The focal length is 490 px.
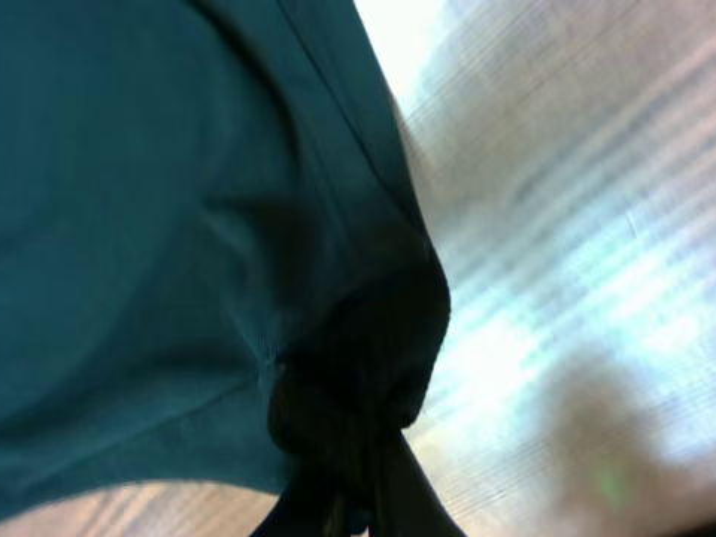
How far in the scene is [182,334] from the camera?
23.3 cm

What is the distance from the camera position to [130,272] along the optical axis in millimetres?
223

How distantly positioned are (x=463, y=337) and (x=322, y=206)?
0.087 metres

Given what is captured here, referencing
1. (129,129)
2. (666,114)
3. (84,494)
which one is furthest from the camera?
(84,494)

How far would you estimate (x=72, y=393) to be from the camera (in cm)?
25.4

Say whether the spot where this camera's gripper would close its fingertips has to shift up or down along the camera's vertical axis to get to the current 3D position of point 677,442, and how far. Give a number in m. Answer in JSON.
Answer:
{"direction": "down", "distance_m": 0.048}

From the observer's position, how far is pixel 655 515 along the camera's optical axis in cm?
24.7

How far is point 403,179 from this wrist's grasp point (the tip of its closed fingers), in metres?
0.121

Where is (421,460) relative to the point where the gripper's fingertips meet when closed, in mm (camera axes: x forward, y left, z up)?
(160, -34, -67)

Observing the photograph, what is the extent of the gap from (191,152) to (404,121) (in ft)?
0.282

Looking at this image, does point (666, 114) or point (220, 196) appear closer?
point (666, 114)

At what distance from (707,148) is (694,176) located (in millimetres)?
11

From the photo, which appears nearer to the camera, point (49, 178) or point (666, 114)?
point (666, 114)

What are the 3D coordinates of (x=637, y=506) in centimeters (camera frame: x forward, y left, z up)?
(24.8, -14.4, -12.3)

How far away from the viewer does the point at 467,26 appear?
0.167 metres

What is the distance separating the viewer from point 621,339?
0.687 ft

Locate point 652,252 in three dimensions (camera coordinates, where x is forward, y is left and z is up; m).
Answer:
(0.192, -0.118, 0.006)

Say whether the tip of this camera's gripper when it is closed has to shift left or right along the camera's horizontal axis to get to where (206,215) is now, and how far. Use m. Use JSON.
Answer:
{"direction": "left", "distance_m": 0.064}

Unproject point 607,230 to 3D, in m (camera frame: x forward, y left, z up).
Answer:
(0.190, -0.099, 0.015)

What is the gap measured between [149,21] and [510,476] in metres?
0.264

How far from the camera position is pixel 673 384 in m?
0.215

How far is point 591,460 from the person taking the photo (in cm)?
23.9

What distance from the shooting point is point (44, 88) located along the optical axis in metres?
0.193

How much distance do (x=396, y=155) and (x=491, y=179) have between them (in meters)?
0.038

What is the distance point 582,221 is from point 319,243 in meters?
0.106

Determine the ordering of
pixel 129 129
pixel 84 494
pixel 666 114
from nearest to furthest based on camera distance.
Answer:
pixel 666 114
pixel 129 129
pixel 84 494

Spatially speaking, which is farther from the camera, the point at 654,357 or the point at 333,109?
the point at 654,357
